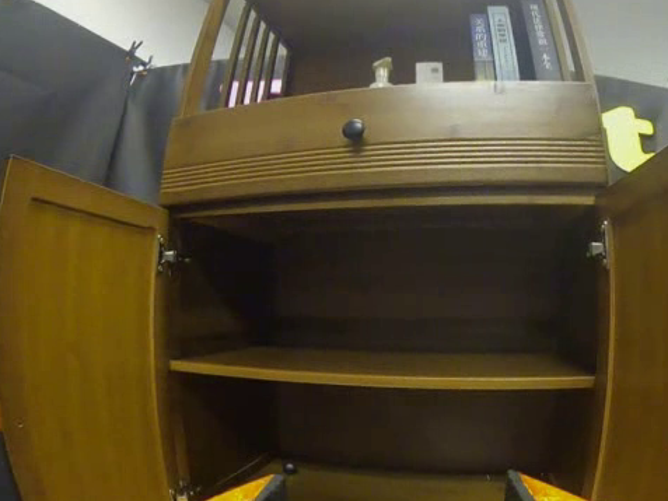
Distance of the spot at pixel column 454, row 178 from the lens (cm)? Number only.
47.1
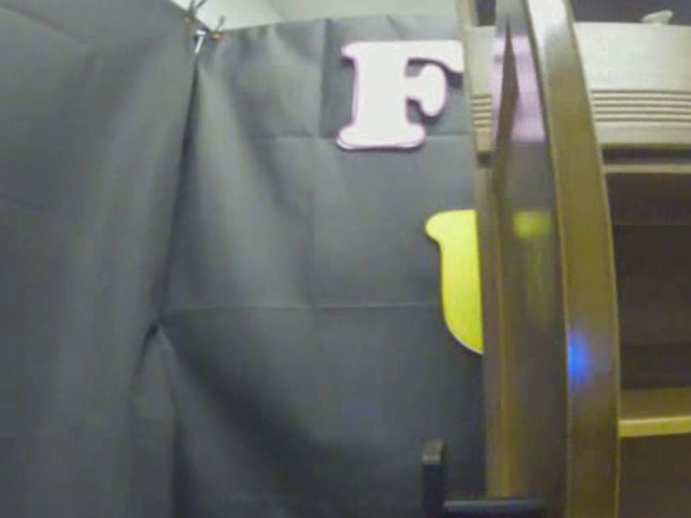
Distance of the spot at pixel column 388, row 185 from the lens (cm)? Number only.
98.6
